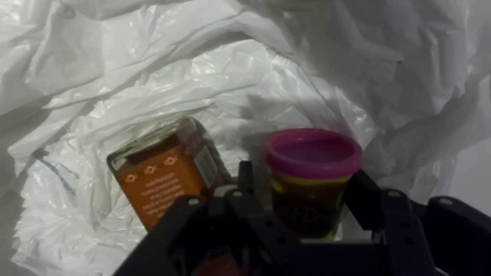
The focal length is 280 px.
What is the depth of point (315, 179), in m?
0.133
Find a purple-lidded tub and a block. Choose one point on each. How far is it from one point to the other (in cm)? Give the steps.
Purple-lidded tub: at (312, 195), depth ≈ 13.8 cm
Block: at (165, 184), depth ≈ 14.4 cm
Difference across the image ≈ 7.4 cm
Depth difference = 14.4 − 13.8 = 0.6 cm
Straight-line distance = √(difference across the image² + depth difference²) = √(7.4² + 0.6²) = 7.4 cm
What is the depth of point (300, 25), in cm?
15.0
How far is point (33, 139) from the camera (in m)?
0.177
